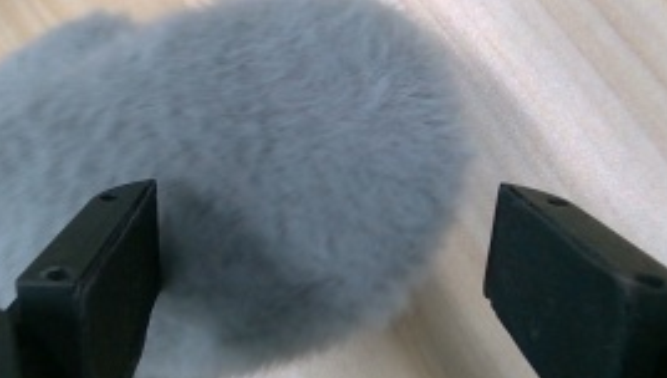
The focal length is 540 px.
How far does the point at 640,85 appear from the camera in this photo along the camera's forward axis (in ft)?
0.499

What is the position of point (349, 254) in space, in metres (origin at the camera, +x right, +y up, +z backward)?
(0.003, -0.013, -0.106)

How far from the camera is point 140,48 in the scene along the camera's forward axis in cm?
11.8

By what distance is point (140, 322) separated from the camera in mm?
87

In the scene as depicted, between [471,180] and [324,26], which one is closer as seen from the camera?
[324,26]

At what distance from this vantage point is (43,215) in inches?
4.00

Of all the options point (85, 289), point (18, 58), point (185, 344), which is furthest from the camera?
point (18, 58)

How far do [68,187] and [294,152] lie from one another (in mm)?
46

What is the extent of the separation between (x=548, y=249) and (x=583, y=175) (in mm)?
73

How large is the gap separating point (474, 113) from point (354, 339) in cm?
7.1

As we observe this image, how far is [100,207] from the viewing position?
0.276 feet

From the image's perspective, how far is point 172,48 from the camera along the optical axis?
0.117 m

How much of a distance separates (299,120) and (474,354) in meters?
0.081

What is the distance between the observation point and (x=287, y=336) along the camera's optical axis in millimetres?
105

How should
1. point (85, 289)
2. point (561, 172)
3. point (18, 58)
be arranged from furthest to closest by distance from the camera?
point (561, 172), point (18, 58), point (85, 289)

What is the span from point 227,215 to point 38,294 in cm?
4.7

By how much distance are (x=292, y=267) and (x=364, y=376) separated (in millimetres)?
61

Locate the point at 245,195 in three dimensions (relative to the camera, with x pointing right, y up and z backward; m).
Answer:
(-0.018, -0.001, -0.107)

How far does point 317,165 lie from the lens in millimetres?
109

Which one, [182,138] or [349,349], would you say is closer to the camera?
[182,138]

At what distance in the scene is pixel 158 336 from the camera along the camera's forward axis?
10.4 centimetres

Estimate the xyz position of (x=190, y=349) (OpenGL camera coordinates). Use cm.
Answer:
(-2.8, -3.2, -10.4)

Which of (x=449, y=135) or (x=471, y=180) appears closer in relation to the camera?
(x=449, y=135)
